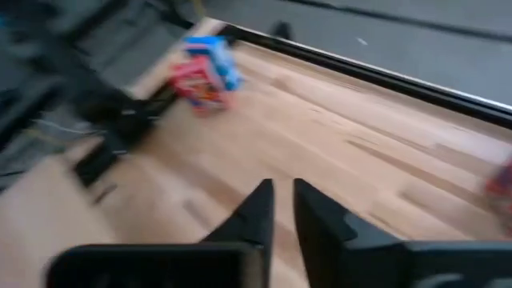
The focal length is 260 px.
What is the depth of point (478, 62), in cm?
148.4
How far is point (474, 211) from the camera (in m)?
0.351
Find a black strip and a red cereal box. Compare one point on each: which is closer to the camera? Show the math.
Black strip: at (491, 113), depth ≈ 40.1 cm
Red cereal box: at (196, 81), depth ≈ 50.9 cm
Comparison: 40.1 < 50.9
Closer to the camera: black strip
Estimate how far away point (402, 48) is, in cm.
170.8
